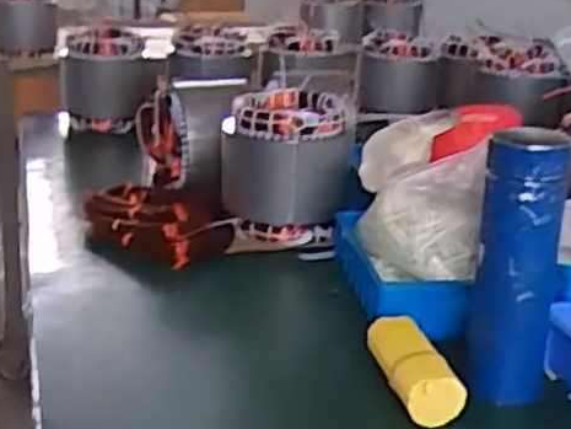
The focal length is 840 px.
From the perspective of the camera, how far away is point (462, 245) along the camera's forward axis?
841mm

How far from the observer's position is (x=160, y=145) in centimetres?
112.1

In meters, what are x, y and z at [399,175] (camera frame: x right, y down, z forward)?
(0.119, -0.041, 0.883)

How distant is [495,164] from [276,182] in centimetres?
40.1

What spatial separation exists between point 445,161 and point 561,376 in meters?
0.237

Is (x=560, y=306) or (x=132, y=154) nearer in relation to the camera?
(x=560, y=306)

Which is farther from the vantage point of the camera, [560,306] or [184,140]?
[184,140]

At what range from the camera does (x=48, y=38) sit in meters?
1.994

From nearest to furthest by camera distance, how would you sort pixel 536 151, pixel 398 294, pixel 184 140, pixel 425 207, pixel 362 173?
pixel 536 151 → pixel 398 294 → pixel 425 207 → pixel 362 173 → pixel 184 140

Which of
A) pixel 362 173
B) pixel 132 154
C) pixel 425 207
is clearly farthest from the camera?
pixel 132 154

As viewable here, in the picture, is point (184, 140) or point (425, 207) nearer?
point (425, 207)

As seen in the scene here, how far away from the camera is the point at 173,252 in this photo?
962mm

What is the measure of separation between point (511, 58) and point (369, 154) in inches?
29.91

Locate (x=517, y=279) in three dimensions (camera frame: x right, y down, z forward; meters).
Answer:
(0.181, 0.050, 0.672)

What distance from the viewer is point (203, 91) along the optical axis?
1.149 metres

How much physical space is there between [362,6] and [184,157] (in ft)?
3.961

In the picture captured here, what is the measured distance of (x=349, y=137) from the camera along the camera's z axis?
1.026 metres

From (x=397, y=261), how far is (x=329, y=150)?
0.193 meters

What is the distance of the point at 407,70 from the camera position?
66.58 inches

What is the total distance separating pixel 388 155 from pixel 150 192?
0.330 m

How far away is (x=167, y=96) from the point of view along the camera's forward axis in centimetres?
112.2

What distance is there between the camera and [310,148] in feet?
3.274

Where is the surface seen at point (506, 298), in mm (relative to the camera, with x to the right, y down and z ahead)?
(173, 65, 673)
